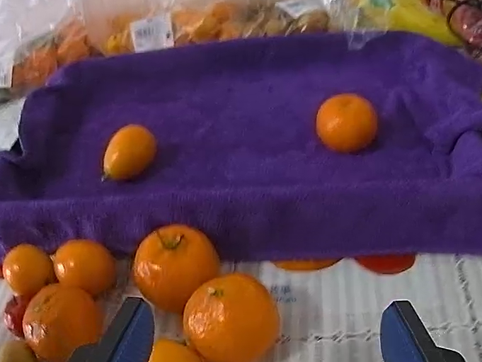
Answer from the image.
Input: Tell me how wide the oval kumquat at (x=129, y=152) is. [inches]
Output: ~1.4 in
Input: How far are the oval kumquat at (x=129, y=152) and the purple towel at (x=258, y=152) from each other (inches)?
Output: ~3.5 in
